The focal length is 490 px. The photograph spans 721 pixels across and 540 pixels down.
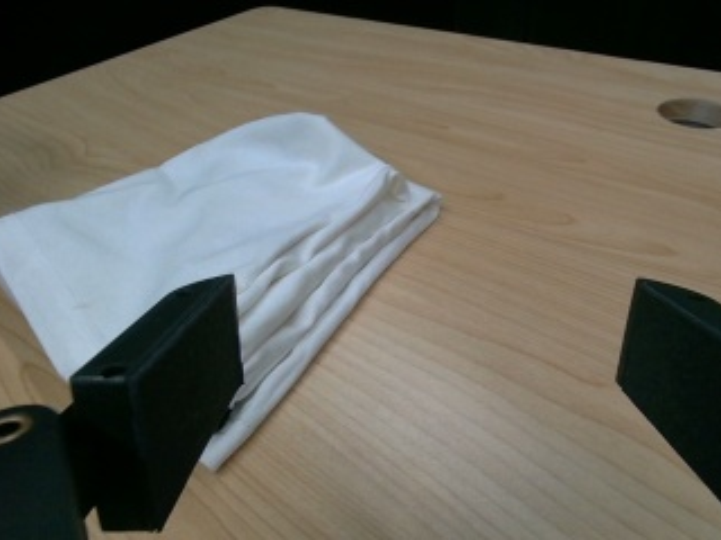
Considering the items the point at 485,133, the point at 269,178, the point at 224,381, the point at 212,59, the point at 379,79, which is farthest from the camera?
the point at 212,59

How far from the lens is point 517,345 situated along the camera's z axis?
0.655 feet

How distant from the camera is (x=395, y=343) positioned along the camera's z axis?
20.7 cm

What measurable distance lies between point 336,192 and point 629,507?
0.584 ft

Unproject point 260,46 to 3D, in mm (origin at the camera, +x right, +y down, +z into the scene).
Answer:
(-108, -244, 535)

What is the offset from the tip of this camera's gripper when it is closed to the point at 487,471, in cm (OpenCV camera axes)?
(2.8, 6.1, 5.1)

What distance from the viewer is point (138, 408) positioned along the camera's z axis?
6.5 cm

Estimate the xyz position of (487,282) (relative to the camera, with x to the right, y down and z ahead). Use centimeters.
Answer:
(6.0, 0.6, 22.9)

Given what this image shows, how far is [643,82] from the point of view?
14.85 inches

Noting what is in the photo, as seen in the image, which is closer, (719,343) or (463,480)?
(719,343)

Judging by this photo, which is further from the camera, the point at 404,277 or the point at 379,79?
the point at 379,79

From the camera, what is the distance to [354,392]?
0.19m

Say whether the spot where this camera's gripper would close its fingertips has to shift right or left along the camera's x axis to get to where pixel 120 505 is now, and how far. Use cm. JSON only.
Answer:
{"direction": "left", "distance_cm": 4.7}

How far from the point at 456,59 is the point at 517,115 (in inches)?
5.10

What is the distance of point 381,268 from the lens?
0.24 meters

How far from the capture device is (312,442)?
178 mm

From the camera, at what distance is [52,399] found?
20.5cm

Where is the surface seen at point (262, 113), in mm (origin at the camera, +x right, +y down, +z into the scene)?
(-79, -127, 401)

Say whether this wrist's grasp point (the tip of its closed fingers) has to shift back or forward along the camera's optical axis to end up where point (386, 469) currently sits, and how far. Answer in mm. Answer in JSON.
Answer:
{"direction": "forward", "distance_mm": 55}

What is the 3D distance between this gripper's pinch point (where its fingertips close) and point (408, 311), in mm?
110

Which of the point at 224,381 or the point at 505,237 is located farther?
the point at 505,237

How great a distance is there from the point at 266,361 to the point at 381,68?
0.34 metres

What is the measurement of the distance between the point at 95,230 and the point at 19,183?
6.01 inches

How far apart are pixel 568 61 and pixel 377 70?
0.17 metres

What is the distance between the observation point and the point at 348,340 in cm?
21.2

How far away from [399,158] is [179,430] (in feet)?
0.89

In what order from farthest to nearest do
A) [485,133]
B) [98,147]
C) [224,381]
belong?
1. [98,147]
2. [485,133]
3. [224,381]
